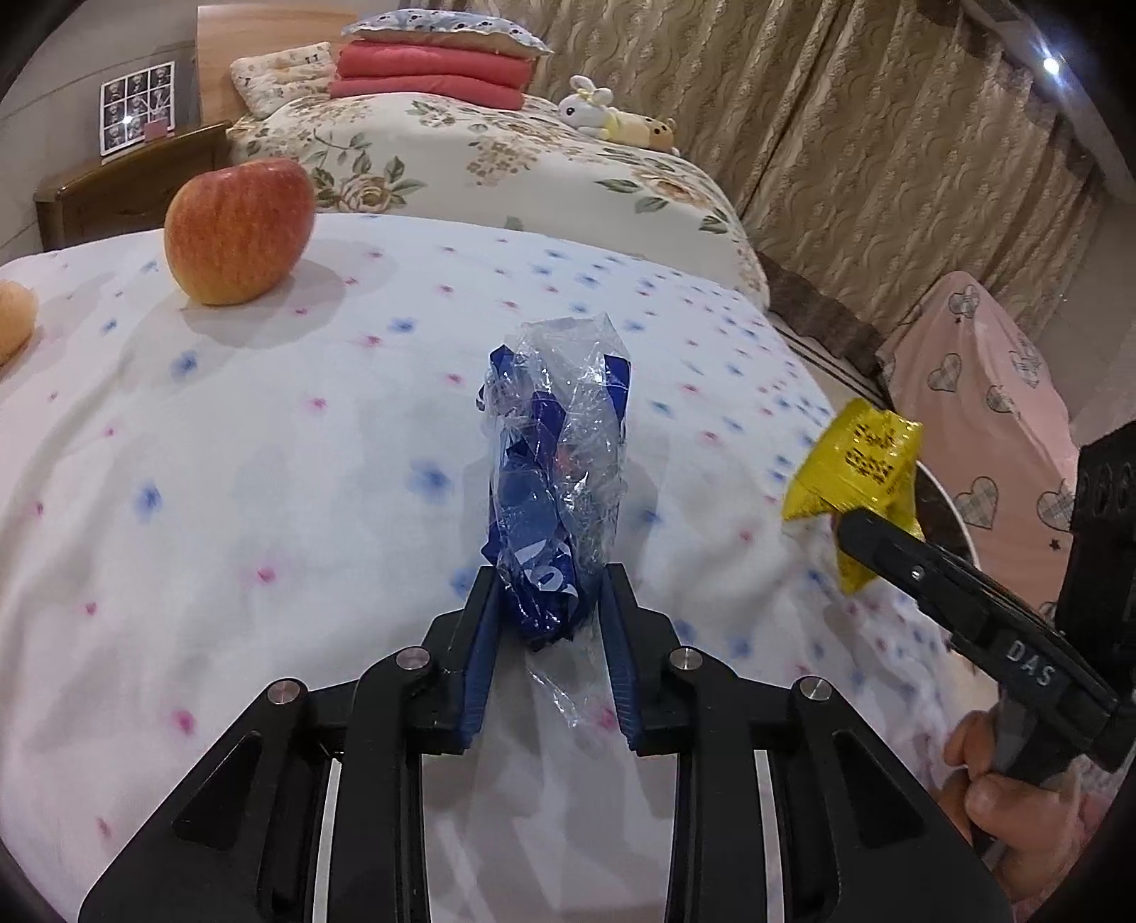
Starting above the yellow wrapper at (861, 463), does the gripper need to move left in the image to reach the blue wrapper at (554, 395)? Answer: Yes
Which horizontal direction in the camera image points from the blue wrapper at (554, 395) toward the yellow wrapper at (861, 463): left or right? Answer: Right
